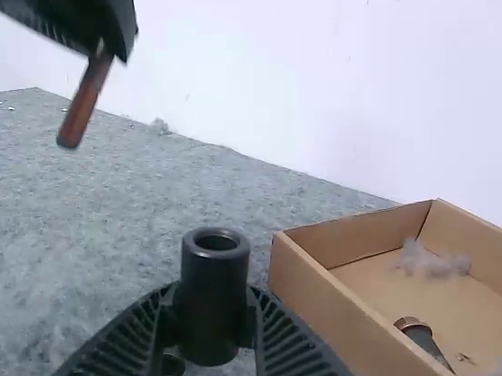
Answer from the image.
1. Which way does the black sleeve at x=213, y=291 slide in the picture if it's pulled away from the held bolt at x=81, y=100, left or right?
Right
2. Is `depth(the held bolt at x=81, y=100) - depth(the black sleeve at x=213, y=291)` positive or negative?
Positive
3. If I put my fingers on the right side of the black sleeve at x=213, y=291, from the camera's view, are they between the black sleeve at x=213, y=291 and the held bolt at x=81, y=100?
No
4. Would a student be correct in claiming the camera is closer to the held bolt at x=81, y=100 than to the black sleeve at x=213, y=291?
No
